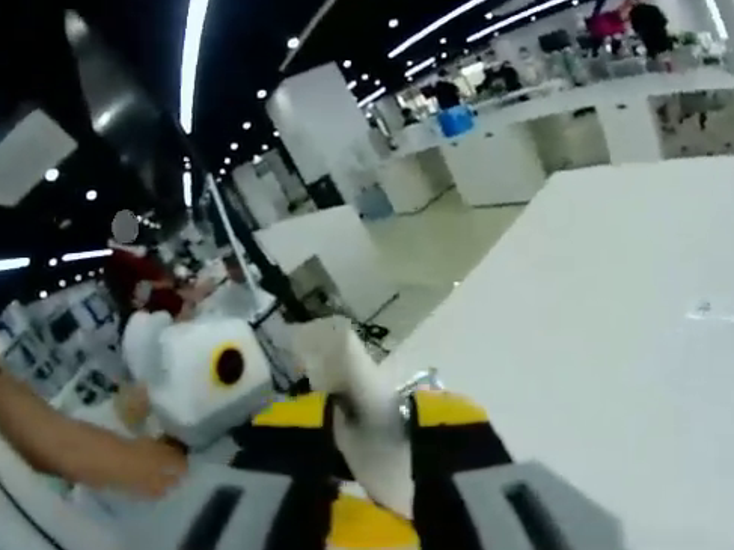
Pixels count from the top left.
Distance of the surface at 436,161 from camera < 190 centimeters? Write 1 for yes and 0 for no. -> 0
